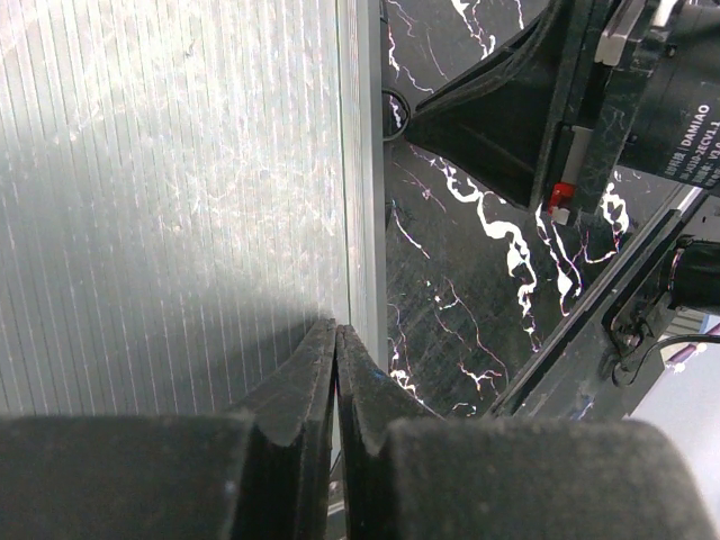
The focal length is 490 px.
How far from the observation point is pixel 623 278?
16.22 inches

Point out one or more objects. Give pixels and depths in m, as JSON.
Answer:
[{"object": "ribbed lid", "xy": [98, 203], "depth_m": 0.111}]

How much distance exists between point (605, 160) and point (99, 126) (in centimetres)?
16.0

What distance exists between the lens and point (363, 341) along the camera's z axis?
160 millimetres

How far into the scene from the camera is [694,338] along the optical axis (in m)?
0.398

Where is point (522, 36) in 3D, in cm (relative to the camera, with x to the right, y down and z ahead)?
(6.9, -9.9, 20.8)

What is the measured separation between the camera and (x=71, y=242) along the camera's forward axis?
10.9 centimetres

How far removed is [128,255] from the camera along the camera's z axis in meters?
0.117

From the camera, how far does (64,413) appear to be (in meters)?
0.115

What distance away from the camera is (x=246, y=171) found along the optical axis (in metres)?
0.129

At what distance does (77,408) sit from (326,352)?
6.4 centimetres

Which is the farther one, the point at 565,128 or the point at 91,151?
the point at 565,128

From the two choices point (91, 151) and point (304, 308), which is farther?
point (304, 308)

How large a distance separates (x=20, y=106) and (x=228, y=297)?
0.065 meters

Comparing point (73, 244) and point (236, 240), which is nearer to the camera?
point (73, 244)

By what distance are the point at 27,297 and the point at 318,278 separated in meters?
0.075

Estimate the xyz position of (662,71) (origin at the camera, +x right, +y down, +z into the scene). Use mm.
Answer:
(97, -64, 159)

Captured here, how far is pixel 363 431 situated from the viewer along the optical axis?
0.224 feet
